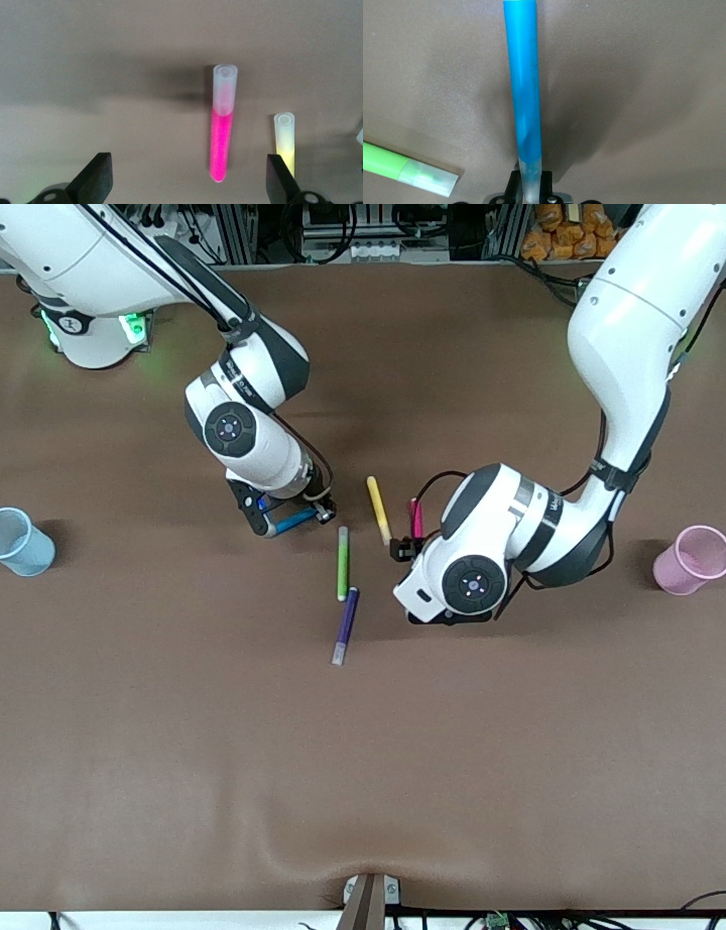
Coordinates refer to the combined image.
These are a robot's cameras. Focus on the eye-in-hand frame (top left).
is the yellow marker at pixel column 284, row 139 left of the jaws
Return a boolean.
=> False
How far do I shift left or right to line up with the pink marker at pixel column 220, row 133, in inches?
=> 0.9 in right to line up with the pink marker at pixel column 220, row 133.
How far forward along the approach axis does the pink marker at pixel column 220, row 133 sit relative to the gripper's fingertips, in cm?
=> 3.8 cm.
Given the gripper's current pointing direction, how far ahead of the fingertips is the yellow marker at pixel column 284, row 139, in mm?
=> Something like 49 mm.
